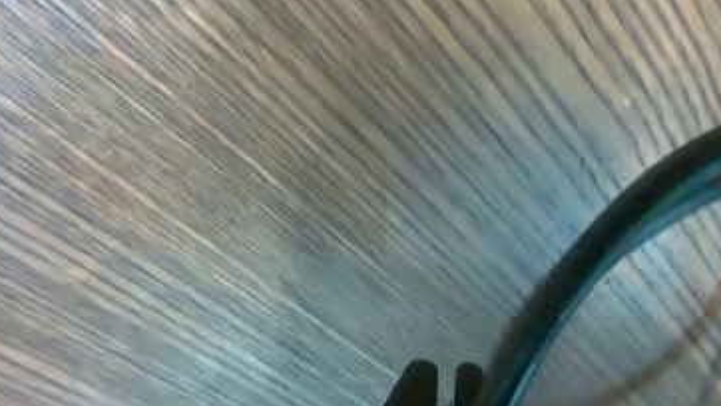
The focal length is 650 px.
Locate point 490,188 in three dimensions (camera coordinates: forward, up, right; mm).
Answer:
(107, 3, 22)

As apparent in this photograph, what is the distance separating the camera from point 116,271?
0.347 feet

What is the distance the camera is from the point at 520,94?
99 millimetres

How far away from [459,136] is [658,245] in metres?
0.050

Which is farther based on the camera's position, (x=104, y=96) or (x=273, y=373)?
(x=273, y=373)

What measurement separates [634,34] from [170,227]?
78 millimetres

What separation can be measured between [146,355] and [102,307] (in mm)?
12

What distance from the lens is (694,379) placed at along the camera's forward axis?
14.4 cm

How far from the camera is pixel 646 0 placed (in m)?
0.093

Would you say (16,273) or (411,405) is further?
(16,273)

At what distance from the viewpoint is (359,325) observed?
0.119 meters

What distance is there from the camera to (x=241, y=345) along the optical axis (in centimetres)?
11.7

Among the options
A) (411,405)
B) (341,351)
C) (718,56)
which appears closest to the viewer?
(411,405)

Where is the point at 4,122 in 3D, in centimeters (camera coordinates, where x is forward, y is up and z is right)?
(9.1, 1.1, -4.6)

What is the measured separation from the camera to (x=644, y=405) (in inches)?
5.73

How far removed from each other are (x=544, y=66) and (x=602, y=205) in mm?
31

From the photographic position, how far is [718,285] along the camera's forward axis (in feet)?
0.422

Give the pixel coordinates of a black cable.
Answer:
(710, 154)
